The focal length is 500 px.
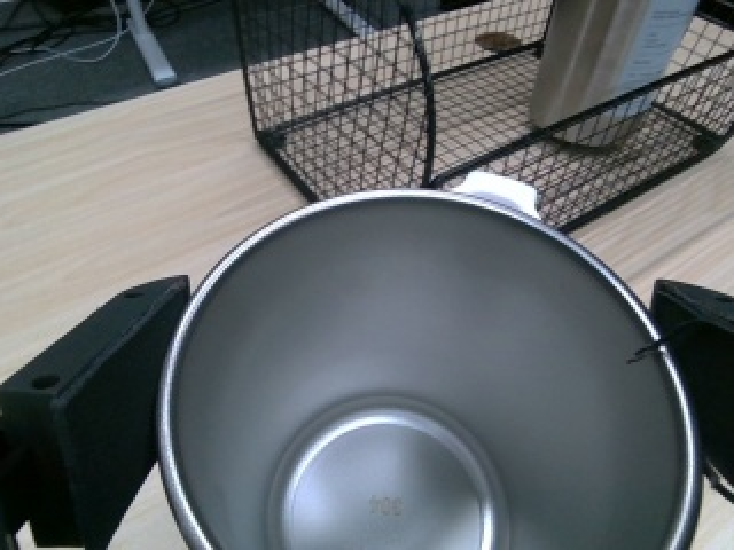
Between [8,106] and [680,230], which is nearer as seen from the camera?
[680,230]

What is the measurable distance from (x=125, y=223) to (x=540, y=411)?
0.310m

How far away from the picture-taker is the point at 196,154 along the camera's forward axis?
1.247 ft

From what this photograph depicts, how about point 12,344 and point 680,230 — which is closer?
point 12,344

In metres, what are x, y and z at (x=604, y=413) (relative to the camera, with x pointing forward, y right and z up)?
(0.087, 0.042, -0.025)

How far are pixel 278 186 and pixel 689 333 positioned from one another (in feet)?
1.017

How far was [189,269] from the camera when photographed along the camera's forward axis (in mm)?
307

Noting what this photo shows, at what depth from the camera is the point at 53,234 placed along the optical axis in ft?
1.061

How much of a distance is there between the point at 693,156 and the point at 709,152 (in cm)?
1.7

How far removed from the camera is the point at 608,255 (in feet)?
1.055

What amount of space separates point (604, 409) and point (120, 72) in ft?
6.291

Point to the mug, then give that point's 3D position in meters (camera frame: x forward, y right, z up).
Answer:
[430, 379], at (0.110, 0.014, -0.023)

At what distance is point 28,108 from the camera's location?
4.929 feet

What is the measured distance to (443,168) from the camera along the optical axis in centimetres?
37.1

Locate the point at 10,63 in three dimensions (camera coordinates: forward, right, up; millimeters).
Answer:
(1668, -1187, 707)

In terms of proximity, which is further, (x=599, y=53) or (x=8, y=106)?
(x=8, y=106)

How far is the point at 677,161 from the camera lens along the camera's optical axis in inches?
15.09

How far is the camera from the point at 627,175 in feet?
1.213
